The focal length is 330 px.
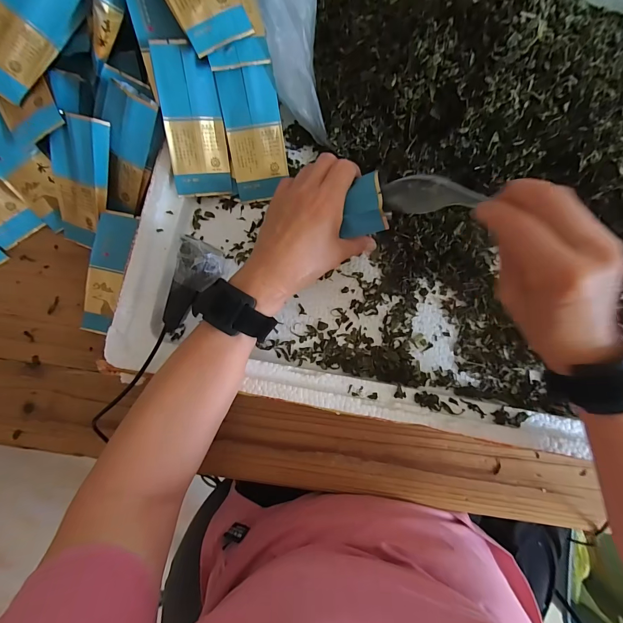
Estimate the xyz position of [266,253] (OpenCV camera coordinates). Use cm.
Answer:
(-3.6, -4.7, 26.5)

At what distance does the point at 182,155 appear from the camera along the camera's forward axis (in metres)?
0.32

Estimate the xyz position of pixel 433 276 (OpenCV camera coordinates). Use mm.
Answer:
(124, -35, 332)

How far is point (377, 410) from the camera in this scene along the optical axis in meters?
0.29

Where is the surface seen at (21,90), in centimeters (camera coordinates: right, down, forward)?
(-27.6, -20.9, 31.0)

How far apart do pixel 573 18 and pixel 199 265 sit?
1.134ft

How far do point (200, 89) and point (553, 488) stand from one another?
0.51 meters

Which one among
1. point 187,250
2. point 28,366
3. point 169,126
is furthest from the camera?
point 28,366

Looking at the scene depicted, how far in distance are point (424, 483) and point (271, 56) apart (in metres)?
0.43

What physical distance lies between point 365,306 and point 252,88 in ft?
0.77

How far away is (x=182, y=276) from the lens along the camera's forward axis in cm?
27.3

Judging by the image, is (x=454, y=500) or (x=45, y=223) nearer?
(x=454, y=500)

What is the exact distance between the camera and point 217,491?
454 millimetres

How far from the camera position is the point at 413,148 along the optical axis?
313mm

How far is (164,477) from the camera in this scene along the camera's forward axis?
0.24 meters

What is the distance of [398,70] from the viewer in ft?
0.90

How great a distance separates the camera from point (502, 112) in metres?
0.26

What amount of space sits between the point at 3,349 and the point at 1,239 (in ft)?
0.41

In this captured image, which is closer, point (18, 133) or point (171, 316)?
point (171, 316)

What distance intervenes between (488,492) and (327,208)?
1.035 feet

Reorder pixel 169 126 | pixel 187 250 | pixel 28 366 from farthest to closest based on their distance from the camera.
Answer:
pixel 28 366, pixel 169 126, pixel 187 250

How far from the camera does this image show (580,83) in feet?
0.83

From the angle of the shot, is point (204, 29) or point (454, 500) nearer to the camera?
point (204, 29)
